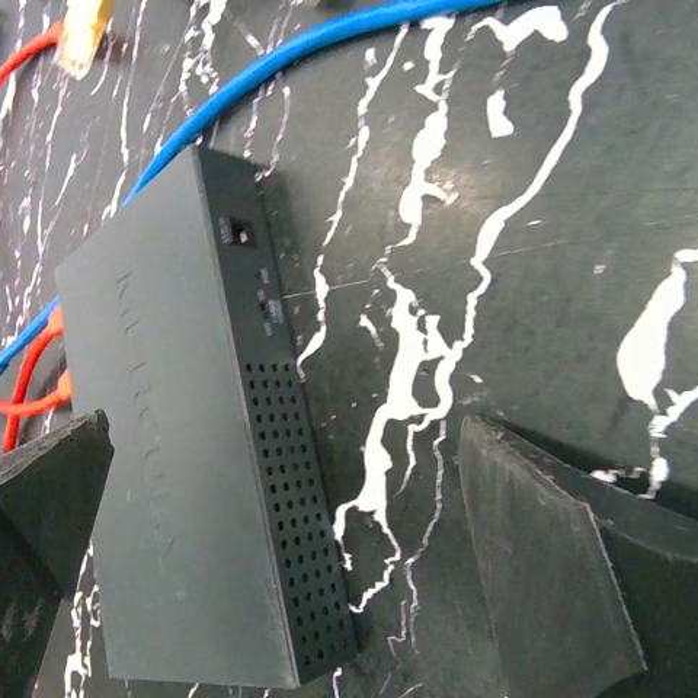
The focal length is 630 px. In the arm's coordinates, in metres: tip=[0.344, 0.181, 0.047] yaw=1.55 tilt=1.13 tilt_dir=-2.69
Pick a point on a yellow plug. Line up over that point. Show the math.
Yellow plug: pixel (79, 39)
Spot straight below the gripper: (374, 424)
Error right in the picture ≈ -0.107 m
Error up in the picture ≈ 0.140 m
Picture right, in the arm's axes = (cos(yaw), sin(yaw)) = (cos(1.55), sin(1.55)) = (0.021, 1.000)
Picture up, in the arm's axes = (-sin(yaw), cos(yaw)) = (-1.000, 0.021)
Move = error right × picture right + error up × picture up = -0.107 × (0.021, 1.000) + 0.140 × (-1.000, 0.021) = (-0.142, -0.104) m
New position = tip + move = (0.344, 0.181) + (-0.142, -0.104) = (0.202, 0.077) m
Length of the move = √((-0.142)² + (-0.104)²) = 0.176 m
Lined up to begin with (within 0.02 m)? 0.176 ≥ 0.02, so no
